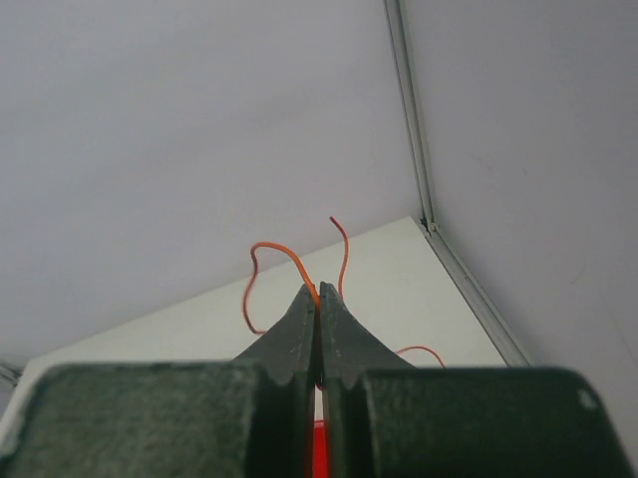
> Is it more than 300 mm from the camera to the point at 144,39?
yes
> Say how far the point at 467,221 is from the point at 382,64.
344 mm
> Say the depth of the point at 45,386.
33 mm
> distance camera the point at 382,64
741 mm
